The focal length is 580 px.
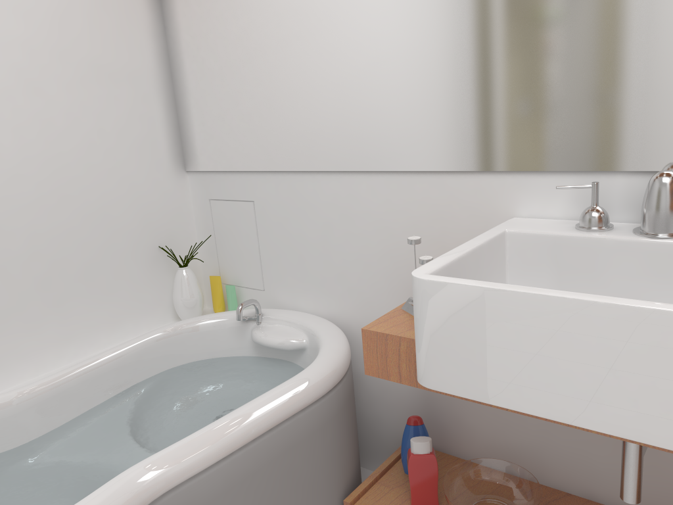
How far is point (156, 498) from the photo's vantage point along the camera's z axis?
1151 millimetres

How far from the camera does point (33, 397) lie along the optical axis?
1575mm

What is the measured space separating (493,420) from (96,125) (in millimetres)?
1557

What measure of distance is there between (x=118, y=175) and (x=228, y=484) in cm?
117

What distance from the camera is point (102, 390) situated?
174 cm

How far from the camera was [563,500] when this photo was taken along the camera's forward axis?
61.1 inches

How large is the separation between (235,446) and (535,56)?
112cm

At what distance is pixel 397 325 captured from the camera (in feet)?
4.65

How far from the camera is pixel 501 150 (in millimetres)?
1456

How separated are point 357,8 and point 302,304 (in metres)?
0.97

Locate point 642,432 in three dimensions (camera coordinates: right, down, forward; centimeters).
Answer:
(46, 27, 88)

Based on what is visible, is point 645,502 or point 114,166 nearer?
point 645,502

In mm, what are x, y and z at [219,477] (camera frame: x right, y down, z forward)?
(-256, 493, 1277)

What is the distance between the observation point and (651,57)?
121 centimetres

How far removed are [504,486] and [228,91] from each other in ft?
4.92

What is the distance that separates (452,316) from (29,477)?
3.62 ft

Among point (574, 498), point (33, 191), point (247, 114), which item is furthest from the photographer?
point (247, 114)

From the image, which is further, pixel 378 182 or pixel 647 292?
pixel 378 182

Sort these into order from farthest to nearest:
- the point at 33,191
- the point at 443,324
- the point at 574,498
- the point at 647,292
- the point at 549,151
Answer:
the point at 33,191 > the point at 574,498 > the point at 549,151 > the point at 647,292 > the point at 443,324

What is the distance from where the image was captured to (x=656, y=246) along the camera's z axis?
118 cm

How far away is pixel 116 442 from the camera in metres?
1.54

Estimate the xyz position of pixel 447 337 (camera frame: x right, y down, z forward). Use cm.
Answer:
(20, 15, 105)

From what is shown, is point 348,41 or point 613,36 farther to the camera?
point 348,41
